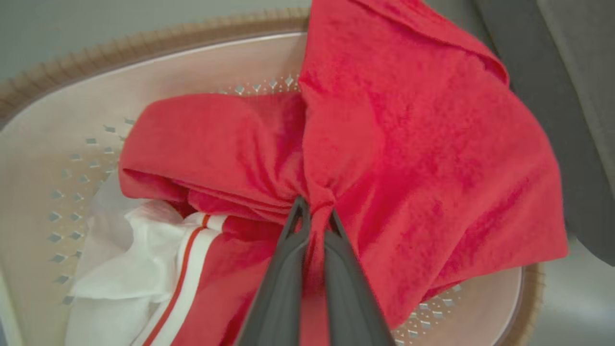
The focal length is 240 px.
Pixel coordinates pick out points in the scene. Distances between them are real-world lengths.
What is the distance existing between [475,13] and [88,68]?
1.444 ft

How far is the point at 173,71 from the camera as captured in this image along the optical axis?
0.15 m

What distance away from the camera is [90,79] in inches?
4.98

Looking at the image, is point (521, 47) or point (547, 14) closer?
point (547, 14)

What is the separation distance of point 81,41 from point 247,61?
0.22 meters

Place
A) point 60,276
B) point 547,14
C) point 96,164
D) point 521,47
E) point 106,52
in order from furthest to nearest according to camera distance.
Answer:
point 521,47 → point 547,14 → point 96,164 → point 60,276 → point 106,52

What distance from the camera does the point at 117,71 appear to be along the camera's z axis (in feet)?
0.43

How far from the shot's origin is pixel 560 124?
0.26 m

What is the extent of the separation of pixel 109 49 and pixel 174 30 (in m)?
0.03

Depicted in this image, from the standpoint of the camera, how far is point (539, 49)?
0.25m

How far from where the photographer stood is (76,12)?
0.24 metres

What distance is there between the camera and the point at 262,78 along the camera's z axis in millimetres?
185

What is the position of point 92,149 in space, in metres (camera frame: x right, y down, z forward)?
(-0.154, -0.024, 0.163)

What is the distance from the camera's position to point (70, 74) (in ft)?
0.38

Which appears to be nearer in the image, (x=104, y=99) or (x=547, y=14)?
(x=104, y=99)

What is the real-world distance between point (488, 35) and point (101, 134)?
0.45m

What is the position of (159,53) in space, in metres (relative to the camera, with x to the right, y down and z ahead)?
(-0.086, -0.076, 0.134)
